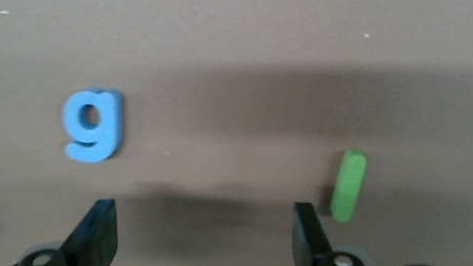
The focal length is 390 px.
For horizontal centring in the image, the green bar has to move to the left.
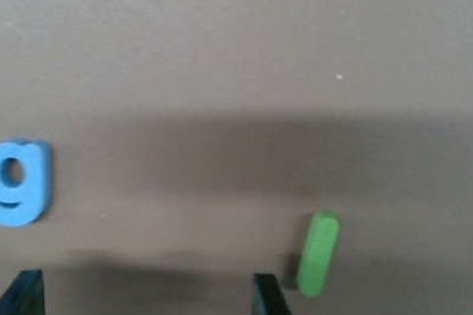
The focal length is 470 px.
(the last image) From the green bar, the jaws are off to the left as seen in the photo.
